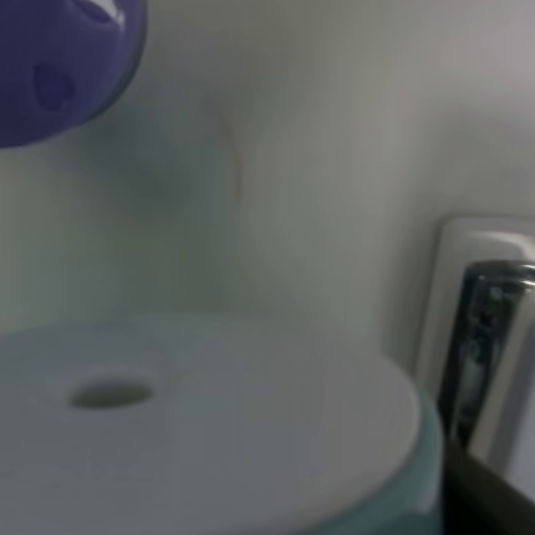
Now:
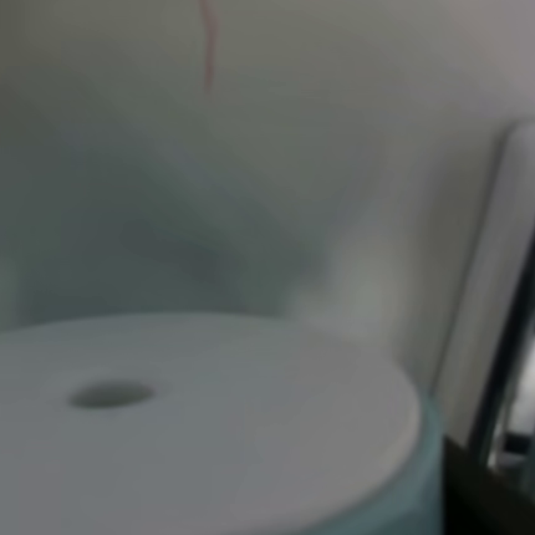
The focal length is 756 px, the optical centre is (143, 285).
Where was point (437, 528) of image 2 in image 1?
on the gripper
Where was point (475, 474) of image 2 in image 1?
on the gripper
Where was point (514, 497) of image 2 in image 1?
on the gripper
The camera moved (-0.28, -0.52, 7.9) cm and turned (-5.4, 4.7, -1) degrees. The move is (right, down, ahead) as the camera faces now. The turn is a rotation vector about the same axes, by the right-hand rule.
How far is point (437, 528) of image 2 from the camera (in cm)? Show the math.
Same point in image 1: it moves with the camera, so can't triangulate
Depth ≈ 9.9 cm
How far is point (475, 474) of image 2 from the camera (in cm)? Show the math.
Same point in image 1: it moves with the camera, so can't triangulate
Depth ≈ 9.9 cm
